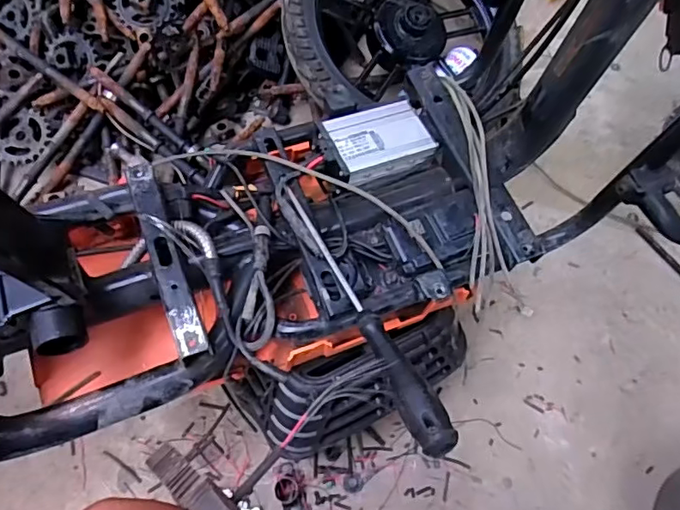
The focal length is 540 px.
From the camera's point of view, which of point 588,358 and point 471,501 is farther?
point 588,358

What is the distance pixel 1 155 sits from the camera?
83.1 cm

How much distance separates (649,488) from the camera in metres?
0.727

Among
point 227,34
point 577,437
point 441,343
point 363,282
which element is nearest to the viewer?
point 363,282

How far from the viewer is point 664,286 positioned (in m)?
0.849

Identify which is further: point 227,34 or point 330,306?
point 227,34

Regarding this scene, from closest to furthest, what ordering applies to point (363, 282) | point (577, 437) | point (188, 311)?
point (188, 311)
point (363, 282)
point (577, 437)

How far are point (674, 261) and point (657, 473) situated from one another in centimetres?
33.3

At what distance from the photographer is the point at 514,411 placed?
748 millimetres

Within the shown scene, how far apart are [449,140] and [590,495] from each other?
522 mm

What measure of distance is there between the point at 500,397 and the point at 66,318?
569mm

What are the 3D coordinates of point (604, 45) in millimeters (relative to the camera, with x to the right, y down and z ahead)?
(196, -155, 402)

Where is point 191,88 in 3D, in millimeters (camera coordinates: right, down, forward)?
(-233, -263, 852)

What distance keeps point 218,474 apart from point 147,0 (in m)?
0.719

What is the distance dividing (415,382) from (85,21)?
0.823 m

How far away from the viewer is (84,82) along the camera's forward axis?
834 mm

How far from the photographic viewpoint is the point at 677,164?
91.9 centimetres

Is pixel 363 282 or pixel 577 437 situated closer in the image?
pixel 363 282

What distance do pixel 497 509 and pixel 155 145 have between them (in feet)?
2.297

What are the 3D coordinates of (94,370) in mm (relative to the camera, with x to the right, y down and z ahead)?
(-232, 109, 511)

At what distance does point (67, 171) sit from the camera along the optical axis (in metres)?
0.846

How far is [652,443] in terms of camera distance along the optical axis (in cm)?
75.2

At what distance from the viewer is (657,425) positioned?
30.09 inches
